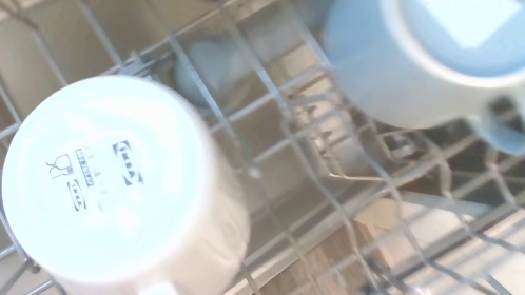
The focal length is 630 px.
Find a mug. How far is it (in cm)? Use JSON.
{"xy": [122, 197], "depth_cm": 24.3}
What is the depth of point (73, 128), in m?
0.25
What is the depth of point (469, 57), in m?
0.25
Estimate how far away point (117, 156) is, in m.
0.25
